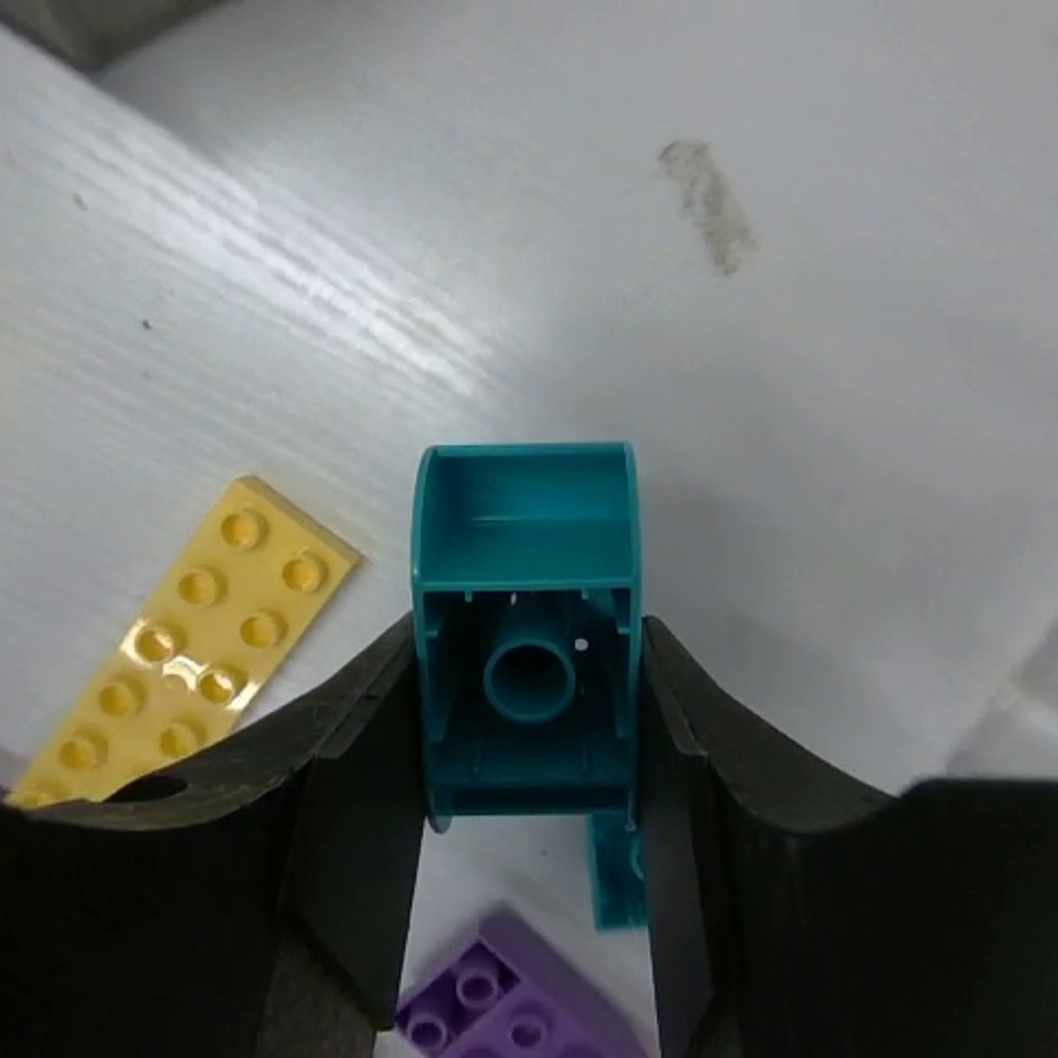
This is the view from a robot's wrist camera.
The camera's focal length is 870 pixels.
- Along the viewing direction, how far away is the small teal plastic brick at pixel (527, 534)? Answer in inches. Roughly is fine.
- Around 5 in.
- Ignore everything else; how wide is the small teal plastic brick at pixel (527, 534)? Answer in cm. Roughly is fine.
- Somewhere near 3 cm.
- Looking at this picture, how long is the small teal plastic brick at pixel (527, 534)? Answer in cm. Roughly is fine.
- Roughly 6 cm at its longest.
